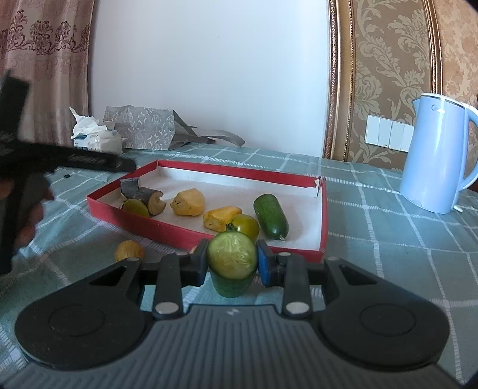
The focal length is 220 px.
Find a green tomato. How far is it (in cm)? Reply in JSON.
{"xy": [246, 226], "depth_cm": 23.4}
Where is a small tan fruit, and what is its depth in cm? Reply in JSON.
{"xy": [129, 250], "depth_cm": 19.8}
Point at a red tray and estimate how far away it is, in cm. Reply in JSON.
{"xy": [239, 174], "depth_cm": 38.5}
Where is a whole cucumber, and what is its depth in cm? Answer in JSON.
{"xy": [270, 220], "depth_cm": 24.7}
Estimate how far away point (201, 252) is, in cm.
10.9
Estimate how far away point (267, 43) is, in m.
0.674
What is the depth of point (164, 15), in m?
0.746
